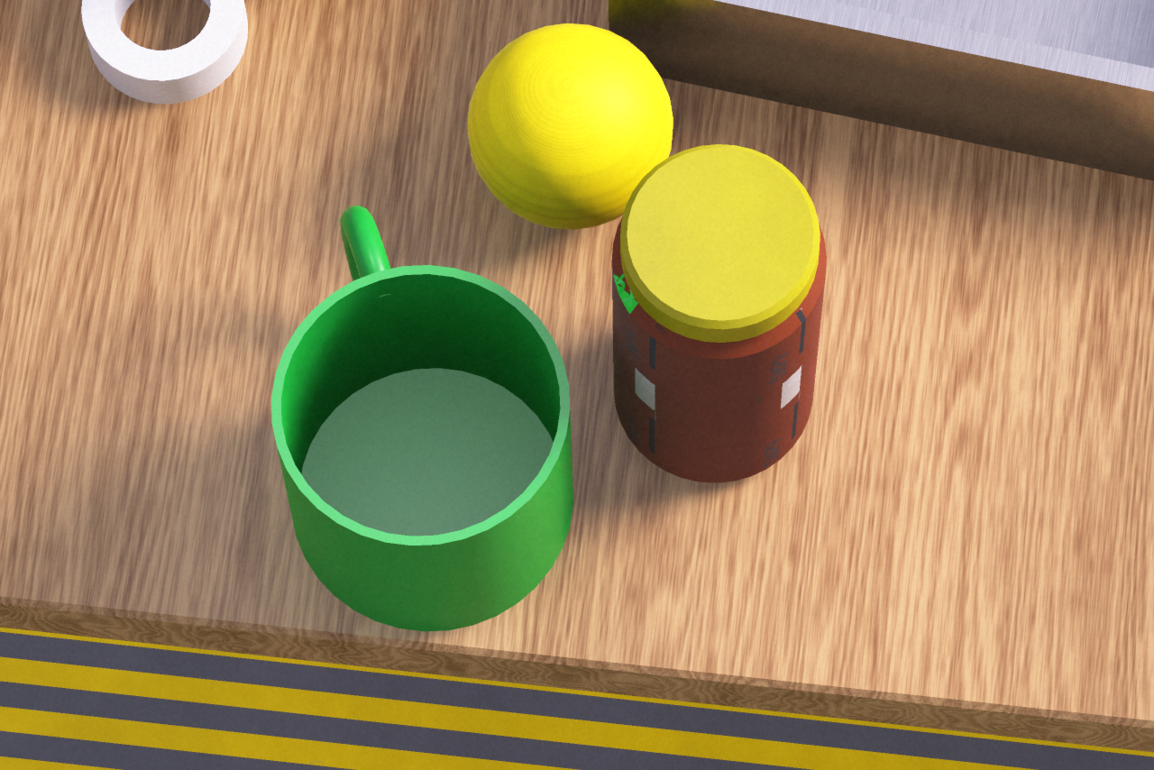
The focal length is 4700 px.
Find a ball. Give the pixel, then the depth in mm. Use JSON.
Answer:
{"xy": [568, 124], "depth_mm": 1491}

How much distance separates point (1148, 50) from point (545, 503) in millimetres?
276

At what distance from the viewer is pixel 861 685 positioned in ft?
4.893

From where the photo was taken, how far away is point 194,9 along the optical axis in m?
1.577

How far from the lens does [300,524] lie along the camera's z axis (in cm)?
147.0

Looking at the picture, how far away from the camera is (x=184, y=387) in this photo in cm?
153.0

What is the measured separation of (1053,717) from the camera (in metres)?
1.489

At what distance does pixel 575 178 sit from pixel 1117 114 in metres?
0.176

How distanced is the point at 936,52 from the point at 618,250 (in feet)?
0.481

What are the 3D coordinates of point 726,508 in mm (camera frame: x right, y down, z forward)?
(48, 40, 1513)

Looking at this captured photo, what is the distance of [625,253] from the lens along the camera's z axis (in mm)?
1396

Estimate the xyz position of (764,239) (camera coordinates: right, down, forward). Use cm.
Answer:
(5.6, -4.3, 139.6)

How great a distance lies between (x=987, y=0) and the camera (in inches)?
61.86

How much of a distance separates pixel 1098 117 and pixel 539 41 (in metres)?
0.182

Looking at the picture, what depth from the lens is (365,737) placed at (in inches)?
94.84
